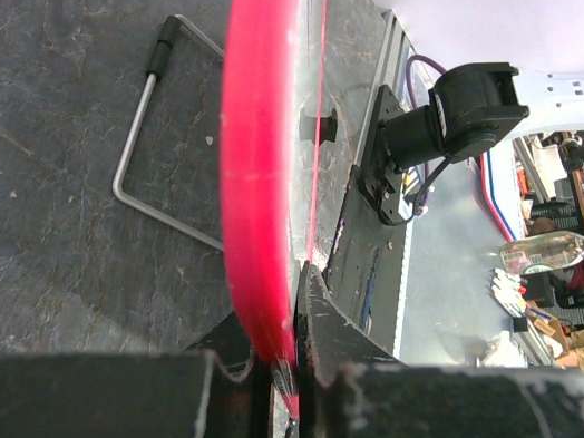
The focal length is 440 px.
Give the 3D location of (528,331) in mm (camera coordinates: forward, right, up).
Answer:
(767, 419, -199)

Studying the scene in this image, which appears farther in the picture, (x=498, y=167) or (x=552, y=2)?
(x=498, y=167)

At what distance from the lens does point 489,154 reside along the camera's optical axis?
0.90m

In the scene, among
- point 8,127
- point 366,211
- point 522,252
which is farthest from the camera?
point 522,252

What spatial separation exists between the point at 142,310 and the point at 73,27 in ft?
0.54

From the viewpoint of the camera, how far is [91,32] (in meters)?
0.25

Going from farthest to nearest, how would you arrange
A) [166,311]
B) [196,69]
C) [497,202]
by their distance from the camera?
1. [497,202]
2. [196,69]
3. [166,311]

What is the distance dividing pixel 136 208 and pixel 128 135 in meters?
0.04

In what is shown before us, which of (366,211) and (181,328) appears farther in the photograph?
(366,211)

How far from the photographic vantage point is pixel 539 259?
0.78 metres

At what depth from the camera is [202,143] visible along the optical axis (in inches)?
11.89

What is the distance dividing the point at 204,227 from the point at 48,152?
4.00 inches

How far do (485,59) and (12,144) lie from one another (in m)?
0.76

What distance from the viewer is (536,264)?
0.79 metres

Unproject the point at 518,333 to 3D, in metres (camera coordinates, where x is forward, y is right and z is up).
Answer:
(0.772, 0.404, -0.204)

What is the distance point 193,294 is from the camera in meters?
0.26

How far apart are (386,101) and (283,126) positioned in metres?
0.53

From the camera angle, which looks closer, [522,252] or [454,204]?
[454,204]

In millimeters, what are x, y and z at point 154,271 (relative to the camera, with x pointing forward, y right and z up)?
(247, -78, -30)

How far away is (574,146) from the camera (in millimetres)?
1315

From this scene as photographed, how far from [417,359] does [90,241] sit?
36.9cm

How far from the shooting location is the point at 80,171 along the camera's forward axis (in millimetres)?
227

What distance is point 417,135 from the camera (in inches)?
19.19
